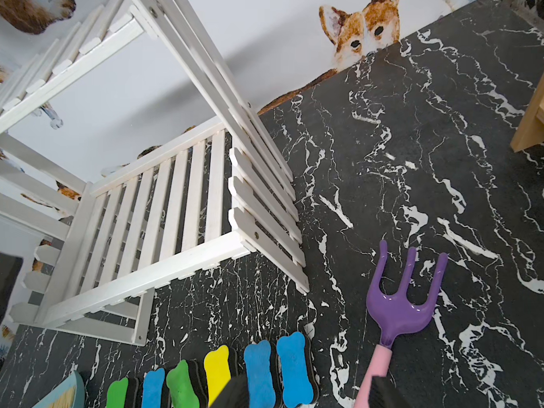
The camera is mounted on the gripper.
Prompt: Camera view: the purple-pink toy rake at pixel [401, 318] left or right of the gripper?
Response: Right.

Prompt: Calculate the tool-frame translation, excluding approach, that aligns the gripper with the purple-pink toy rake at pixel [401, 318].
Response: You'd move 97 mm to the right and 112 mm down.

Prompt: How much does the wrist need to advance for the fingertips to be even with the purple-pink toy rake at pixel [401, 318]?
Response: Estimated 158 mm.

